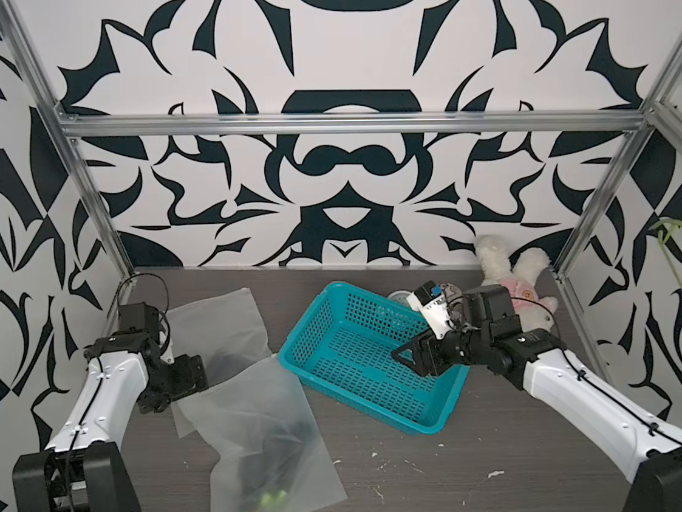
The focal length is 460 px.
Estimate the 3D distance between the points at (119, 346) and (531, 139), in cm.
91.5
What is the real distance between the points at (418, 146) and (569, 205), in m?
0.426
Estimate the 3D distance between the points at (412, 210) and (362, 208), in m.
0.123
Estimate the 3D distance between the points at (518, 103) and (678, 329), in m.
0.537
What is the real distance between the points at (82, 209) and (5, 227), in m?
0.271
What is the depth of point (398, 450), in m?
0.919
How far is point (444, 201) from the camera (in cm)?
112.0
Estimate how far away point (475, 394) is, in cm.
99.6
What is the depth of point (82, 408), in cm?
51.1
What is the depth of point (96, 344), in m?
0.623
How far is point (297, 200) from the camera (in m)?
1.108
